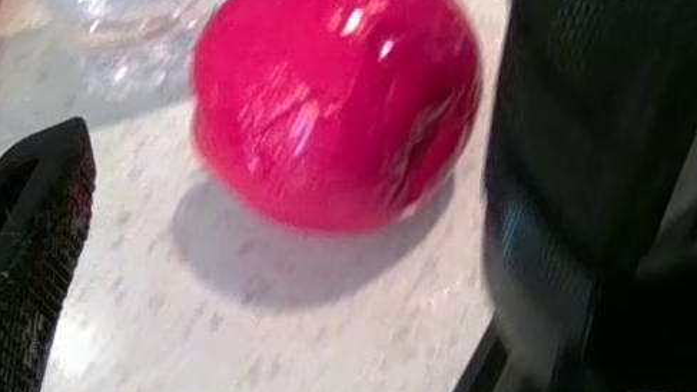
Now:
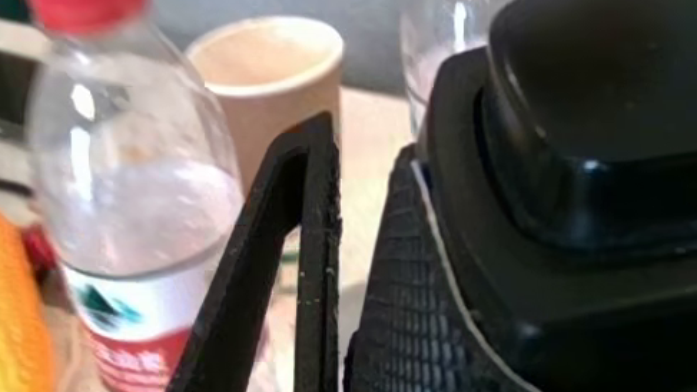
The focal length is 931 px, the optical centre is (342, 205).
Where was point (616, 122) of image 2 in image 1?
out of view
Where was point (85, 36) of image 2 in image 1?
out of view
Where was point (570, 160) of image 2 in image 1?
out of view
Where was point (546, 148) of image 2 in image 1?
out of view
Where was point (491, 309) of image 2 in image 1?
on the gripper
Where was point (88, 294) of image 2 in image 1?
out of view
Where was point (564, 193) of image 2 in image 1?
out of view
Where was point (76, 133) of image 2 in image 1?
out of view
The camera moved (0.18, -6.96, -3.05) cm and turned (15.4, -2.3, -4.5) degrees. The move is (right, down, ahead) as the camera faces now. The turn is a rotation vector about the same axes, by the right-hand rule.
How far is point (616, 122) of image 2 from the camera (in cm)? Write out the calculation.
Same point in image 1: out of view, so can't triangulate
Depth by eye: about 6.8 cm
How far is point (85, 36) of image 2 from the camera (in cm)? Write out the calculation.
Same point in image 1: out of view, so can't triangulate
Depth by eye: about 26.1 cm
